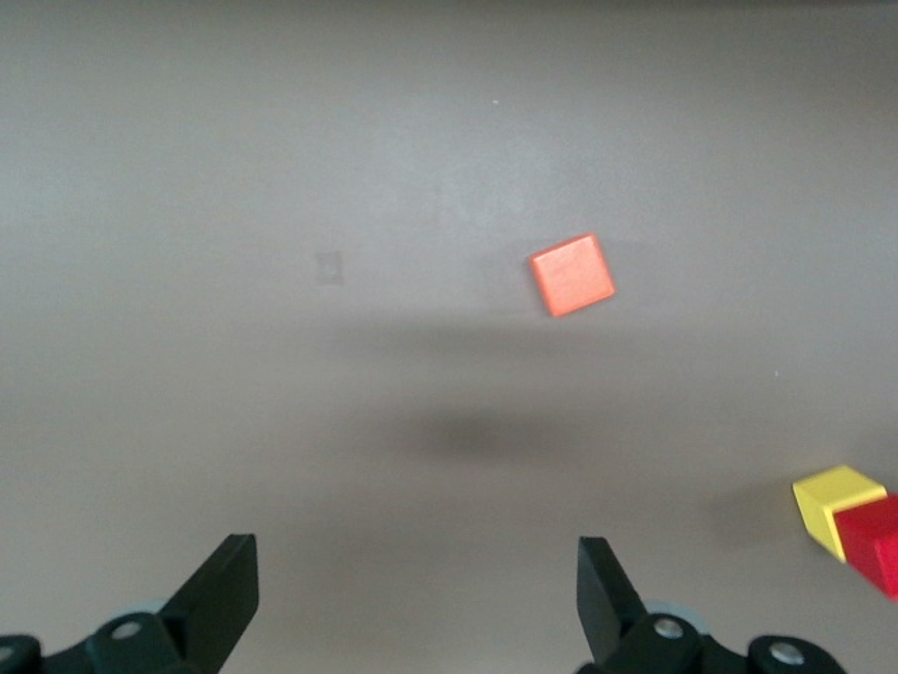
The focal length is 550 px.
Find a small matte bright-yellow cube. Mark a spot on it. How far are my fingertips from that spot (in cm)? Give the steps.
Where the fingertips would meet: pixel (419, 548), depth ≈ 16.4 cm
Small matte bright-yellow cube: pixel (839, 487), depth ≈ 44.8 cm
Ahead = object depth - fingertip depth = 44.8 - 16.4 = 28.4 cm
Right of the fingertips ≈ 33.1 cm
Down from the fingertips ≈ 5.8 cm
Distance = √(ahead² + right² + down²) = √(28.4² + 33.1² + 5.8²) = 44.0 cm
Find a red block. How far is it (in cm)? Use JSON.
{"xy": [867, 527], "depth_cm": 40.4}
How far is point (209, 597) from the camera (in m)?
0.121
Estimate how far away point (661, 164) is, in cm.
44.1
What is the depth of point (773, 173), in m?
0.438
